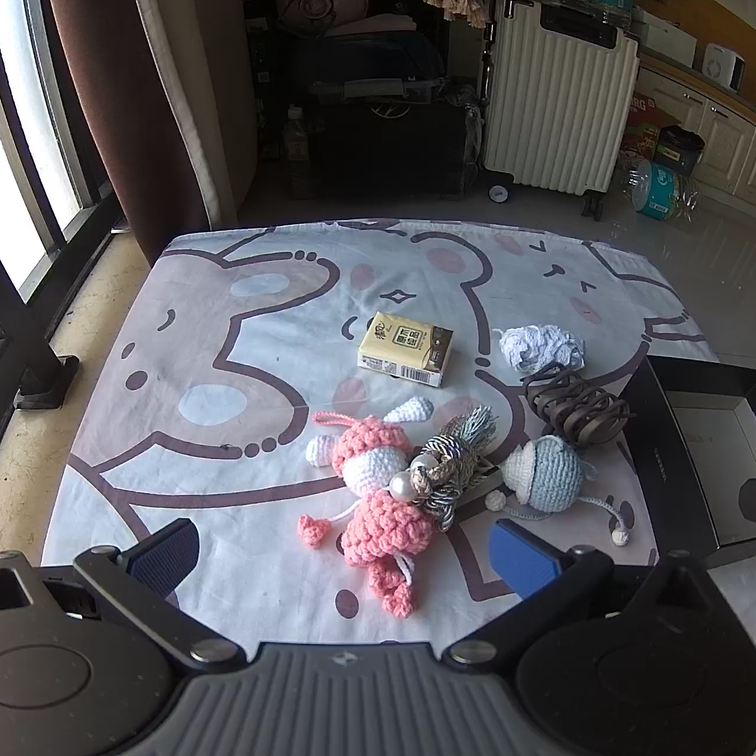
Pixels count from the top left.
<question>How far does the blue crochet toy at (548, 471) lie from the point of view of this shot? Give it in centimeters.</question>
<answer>Seen from the camera, the blue crochet toy at (548, 471) lies at a depth of 27.5 centimeters.</answer>
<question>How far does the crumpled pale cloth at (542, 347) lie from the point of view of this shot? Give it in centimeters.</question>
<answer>Seen from the camera, the crumpled pale cloth at (542, 347) lies at a depth of 35.0 centimeters.</answer>
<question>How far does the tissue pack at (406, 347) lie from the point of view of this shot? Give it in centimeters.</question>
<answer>Seen from the camera, the tissue pack at (406, 347) lies at a depth of 36.6 centimeters.</answer>
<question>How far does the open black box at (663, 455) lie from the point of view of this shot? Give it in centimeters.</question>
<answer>Seen from the camera, the open black box at (663, 455) lies at a depth of 27.8 centimeters.</answer>
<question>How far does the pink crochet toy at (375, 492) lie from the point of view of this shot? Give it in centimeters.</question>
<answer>Seen from the camera, the pink crochet toy at (375, 492) lies at a depth of 28.0 centimeters.</answer>
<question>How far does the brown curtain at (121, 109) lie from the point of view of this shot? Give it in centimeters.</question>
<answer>Seen from the camera, the brown curtain at (121, 109) lies at a depth of 35.8 centimeters.</answer>
